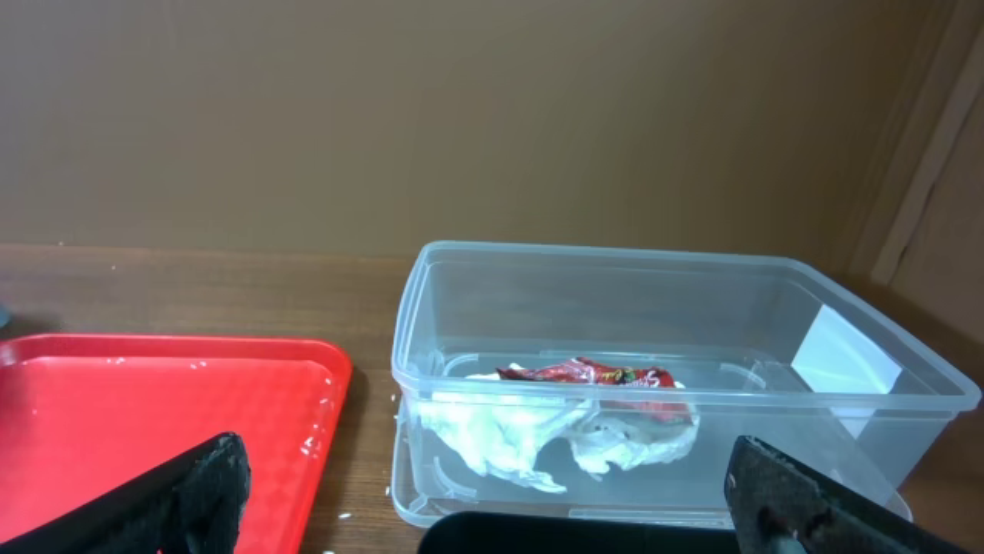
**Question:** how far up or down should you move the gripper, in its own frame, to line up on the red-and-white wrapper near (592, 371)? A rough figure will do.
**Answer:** down: 14 cm

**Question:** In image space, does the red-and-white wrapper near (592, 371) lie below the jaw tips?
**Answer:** no

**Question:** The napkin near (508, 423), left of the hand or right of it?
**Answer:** right

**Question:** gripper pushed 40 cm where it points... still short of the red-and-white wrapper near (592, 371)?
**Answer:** no

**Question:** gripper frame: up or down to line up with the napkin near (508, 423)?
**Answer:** down

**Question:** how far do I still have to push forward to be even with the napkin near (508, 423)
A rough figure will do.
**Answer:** about 15 cm

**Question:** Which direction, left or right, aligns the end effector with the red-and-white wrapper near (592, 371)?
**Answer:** right

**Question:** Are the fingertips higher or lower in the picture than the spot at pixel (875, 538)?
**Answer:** higher

